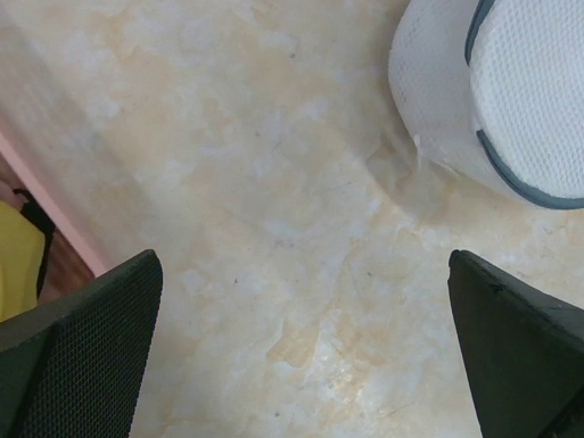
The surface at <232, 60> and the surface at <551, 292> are 28.5 cm apart.
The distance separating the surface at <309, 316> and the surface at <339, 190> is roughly 8.9 cm.
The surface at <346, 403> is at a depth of 33.0 cm.
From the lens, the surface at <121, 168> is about 33.0 cm away.
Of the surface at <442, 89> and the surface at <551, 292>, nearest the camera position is the surface at <442, 89>.
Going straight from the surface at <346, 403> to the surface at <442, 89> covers 21.1 cm.
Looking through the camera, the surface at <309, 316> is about 33.4 cm away.
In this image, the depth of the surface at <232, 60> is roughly 34.6 cm.
